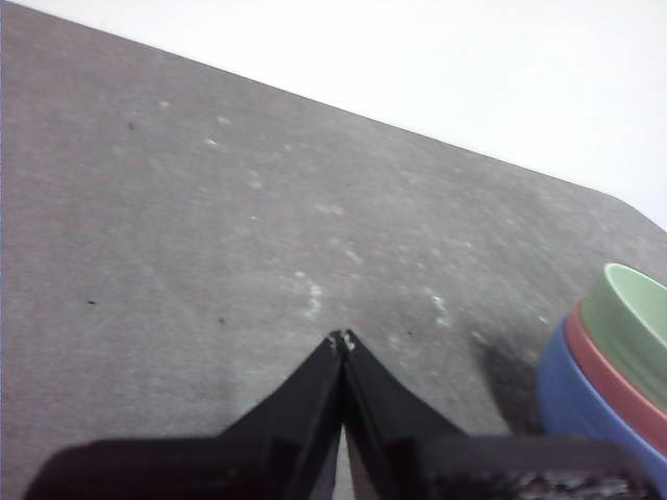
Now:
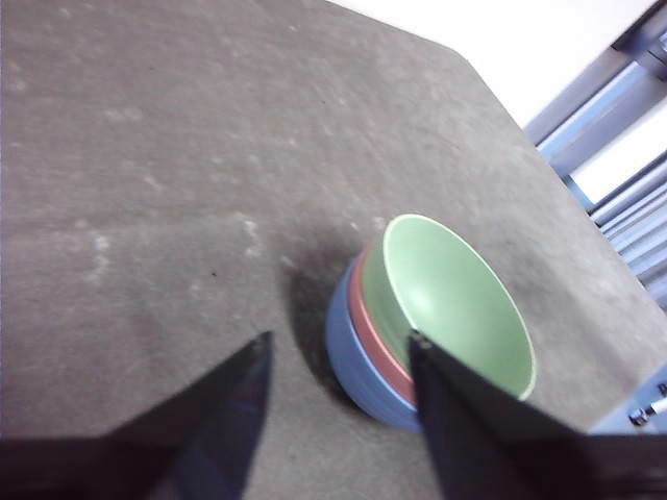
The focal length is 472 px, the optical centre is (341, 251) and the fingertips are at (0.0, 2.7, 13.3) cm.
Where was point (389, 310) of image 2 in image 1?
[624, 328]
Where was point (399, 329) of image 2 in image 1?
[645, 351]
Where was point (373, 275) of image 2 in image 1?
[597, 303]
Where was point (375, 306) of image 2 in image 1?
[604, 333]
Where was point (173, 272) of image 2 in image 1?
[374, 323]
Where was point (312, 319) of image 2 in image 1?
[513, 394]
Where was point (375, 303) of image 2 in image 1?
[604, 330]
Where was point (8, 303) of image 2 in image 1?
[244, 320]
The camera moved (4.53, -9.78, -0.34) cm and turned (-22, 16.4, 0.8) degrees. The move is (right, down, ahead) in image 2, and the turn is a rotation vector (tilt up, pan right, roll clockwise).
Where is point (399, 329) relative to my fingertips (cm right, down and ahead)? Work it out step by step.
In image 1: (645, 351)
Lens distortion: small
Corrected for the turn = (645, 351) rotated by (22, -16.4, -0.8) degrees = (478, 162)
Disparity in y = 162 − 329 = -167 px
Pixels from centre = 162 − 251 = -89 px
Depth = (focal length × move down − pixels from centre × move ahead) / disparity = (472 × (-9.78) − (-89) × (-0.34)) / (-167) = (-4616.16 − 30.26) / (-167) = -4646.42 / (-167) = 27.8 cm
Right of the camera = (x − centre x) × depth / focal length = (399 − 341) × 27.8 / 472 = 3.4 cm
Down from the camera = (y − centre y) × depth / focal length = (329 − 251) × 27.8 / 472 = 4.6 cm
From the fingertips = (right, down, depth) − fingertips = (3.4, 4.6, 27.8) − (0.0, 2.7, 13.3) = (3.4, 1.9, 14.5) cm
Between the fingers? no
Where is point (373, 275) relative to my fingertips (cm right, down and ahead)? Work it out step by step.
In image 1: (597, 303)
Lens distortion: small
Corrected for the turn = (597, 303) rotated by (22, -16.4, -0.8) degrees = (445, 119)
Disparity in y = 119 − 275 = -156 px
Pixels from centre = 119 − 251 = -132 px
Depth = (focal length × move down − pixels from centre × move ahead) / disparity = (472 × (-9.78) − (-132) × (-0.34)) / (-156) = (-4616.16 − 44.88) / (-156) = -4661.04 / (-156) = 29.9 cm
Right of the camera = (x − centre x) × depth / focal length = (373 − 341) × 29.9 / 472 = 2.0 cm
Down from the camera = (y − centre y) × depth / focal length = (275 − 251) × 29.9 / 472 = 1.5 cm
From the fingertips = (right, down, depth) − fingertips = (2.0, 1.5, 29.9) − (0.0, 2.7, 13.3) = (2.0, -1.2, 16.6) cm
Between the fingers? no
